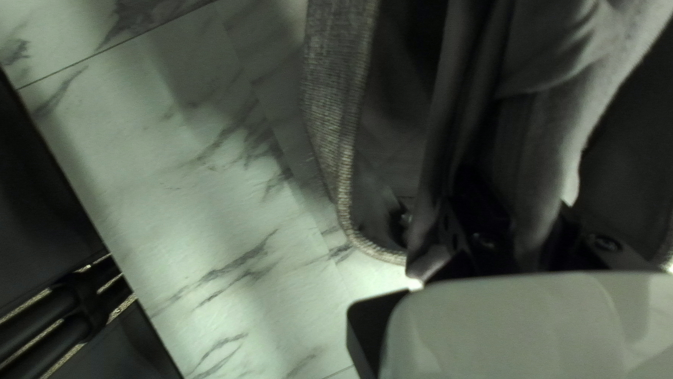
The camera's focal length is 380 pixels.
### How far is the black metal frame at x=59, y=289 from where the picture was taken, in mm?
267 millimeters.

